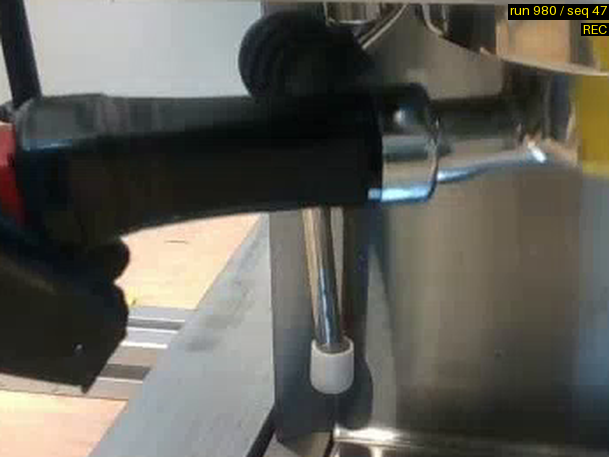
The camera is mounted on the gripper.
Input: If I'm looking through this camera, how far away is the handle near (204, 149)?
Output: 224 millimetres.
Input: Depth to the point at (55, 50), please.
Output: 1260 millimetres.
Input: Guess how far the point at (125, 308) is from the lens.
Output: 227 millimetres.
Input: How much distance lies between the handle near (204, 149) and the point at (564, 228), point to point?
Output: 114 millimetres.
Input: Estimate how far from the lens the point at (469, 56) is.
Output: 278 millimetres.
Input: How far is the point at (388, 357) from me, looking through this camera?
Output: 324 millimetres.
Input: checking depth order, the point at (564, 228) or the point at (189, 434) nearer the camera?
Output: The point at (564, 228).
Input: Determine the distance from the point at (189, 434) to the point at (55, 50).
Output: 977 millimetres.
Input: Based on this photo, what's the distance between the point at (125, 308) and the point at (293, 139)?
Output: 49 millimetres.
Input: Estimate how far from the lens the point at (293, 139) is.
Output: 225 millimetres.
